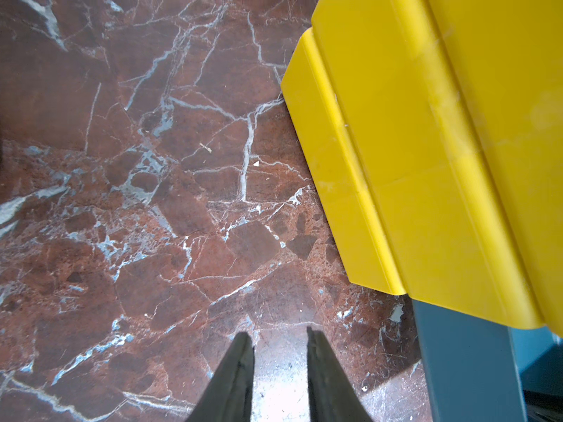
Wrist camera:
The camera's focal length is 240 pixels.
Operator: Need depth of the spot at (32, 38) from the camera. Measure in mm.
Robot: 189 millimetres.
Operator: depth from camera for the spot at (232, 169)
Measure in mm.
Robot: 225 millimetres.
Operator: Quick one: depth of the spot at (560, 84) in mm?
Robot: 78 millimetres.
Operator: Quick one: depth of the spot at (207, 269) in mm?
Robot: 208 millimetres.
Operator: Of the spot at (362, 15) and the spot at (287, 237), which has the smaller depth?
Robot: The spot at (362, 15).
Operator: the depth at the spot at (92, 262) in mm?
Robot: 184 millimetres.
Operator: I'm wondering how far the spot at (362, 15) is from the spot at (232, 169). Measure in mm.
Robot: 147 millimetres.
Operator: how far between the spot at (92, 262) and the spot at (560, 84)
Measure in mm.
Robot: 272 millimetres.
